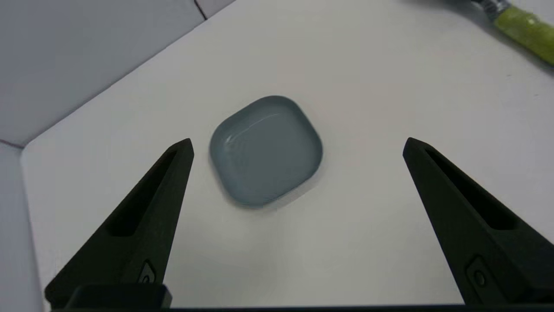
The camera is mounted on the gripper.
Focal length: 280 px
To turn away from the lime-green handle, should the wrist camera pan left or right?
(A) left (B) right
=> A
If a hook dragged the lime-green handle horizontally until it lined up with the picture's centre, would it move left or right?
(A) left (B) right
=> A
